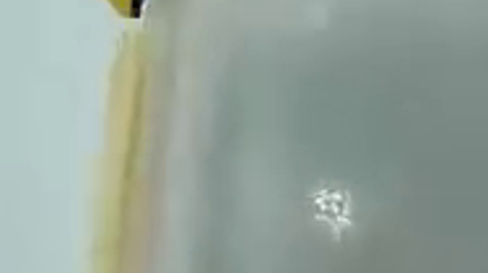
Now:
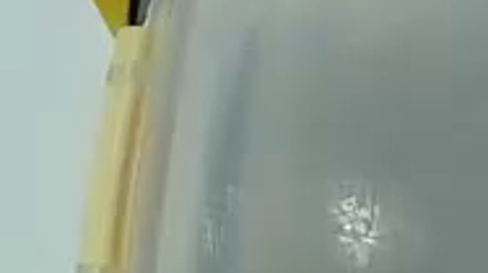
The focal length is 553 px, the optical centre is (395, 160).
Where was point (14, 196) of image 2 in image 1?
out of view
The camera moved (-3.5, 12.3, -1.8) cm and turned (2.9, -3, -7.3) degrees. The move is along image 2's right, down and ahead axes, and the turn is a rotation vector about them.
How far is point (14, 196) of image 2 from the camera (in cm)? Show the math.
In image 1: out of view, so can't triangulate
Depth ≈ 17.0 cm
